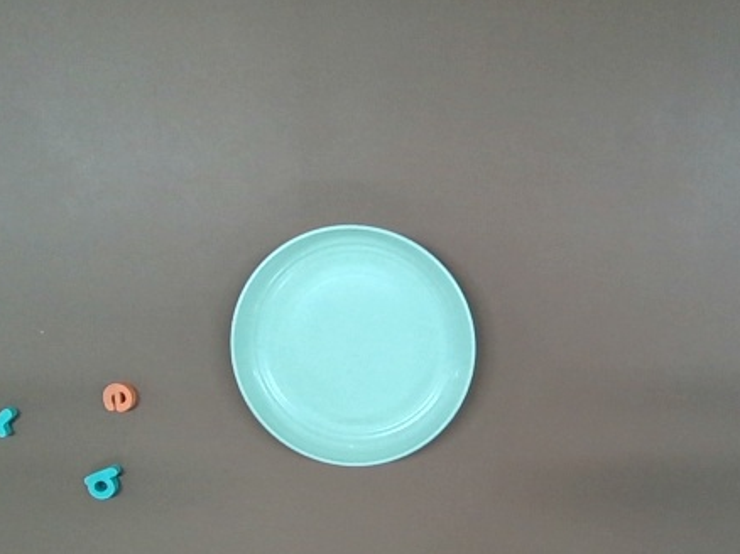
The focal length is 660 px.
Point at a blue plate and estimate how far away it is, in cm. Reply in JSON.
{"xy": [353, 338], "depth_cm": 54.8}
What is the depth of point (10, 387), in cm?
56.6
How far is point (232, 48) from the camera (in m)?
0.51
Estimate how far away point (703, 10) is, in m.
0.50
